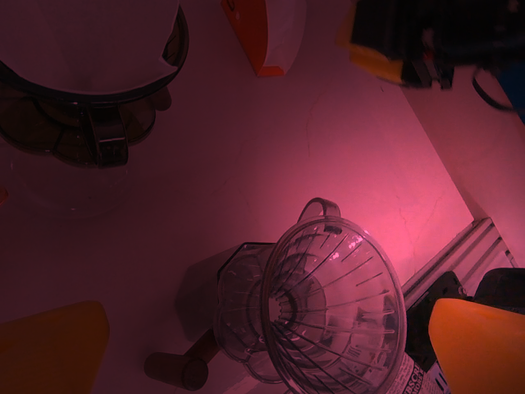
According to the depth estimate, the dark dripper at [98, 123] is 143 millimetres from the camera.
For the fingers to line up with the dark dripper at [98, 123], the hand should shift 76 millimetres left.
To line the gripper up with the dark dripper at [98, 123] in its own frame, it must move 39 millimetres up.
